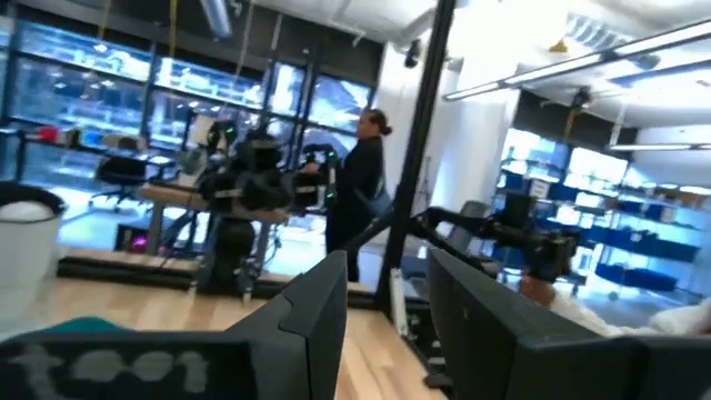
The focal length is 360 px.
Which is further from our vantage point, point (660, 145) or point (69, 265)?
point (660, 145)

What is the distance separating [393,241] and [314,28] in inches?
152.28

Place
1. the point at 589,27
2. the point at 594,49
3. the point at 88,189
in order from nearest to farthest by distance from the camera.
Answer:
the point at 589,27, the point at 594,49, the point at 88,189

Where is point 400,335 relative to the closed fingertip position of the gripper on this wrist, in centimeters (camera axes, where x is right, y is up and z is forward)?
(7.8, -25.4, 63.9)

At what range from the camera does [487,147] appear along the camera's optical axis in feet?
12.287

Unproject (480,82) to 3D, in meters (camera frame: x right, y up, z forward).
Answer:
(1.275, 1.263, 3.734)

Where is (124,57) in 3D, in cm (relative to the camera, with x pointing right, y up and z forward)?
(-242.3, 152.5, 369.8)

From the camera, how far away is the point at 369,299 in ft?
2.862

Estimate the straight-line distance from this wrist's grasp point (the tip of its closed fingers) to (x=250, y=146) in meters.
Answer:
0.590

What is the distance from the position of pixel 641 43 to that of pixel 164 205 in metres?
3.212

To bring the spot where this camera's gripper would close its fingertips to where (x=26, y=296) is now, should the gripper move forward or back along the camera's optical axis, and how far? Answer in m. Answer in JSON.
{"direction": "forward", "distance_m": 0.353}

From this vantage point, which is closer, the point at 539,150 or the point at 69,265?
the point at 69,265

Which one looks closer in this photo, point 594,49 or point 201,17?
point 594,49

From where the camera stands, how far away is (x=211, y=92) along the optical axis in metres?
3.920

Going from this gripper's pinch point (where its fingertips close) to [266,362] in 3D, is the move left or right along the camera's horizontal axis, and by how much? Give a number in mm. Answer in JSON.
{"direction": "left", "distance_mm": 19}

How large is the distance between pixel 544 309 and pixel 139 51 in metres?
4.613

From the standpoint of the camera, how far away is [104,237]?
122.10 inches

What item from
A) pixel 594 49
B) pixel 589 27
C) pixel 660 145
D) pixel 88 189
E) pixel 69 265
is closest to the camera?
pixel 69 265

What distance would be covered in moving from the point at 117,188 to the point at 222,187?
3882 millimetres

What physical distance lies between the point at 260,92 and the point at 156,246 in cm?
246.0

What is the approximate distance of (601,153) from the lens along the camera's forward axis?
15.257ft

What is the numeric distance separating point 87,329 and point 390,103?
12.930 feet

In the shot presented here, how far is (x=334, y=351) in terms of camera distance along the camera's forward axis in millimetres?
80

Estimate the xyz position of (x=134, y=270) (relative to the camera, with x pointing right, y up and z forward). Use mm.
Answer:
(-462, -138, 739)

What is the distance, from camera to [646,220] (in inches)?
175.33

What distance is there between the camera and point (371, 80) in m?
4.235

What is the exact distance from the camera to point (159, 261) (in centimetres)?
86.8
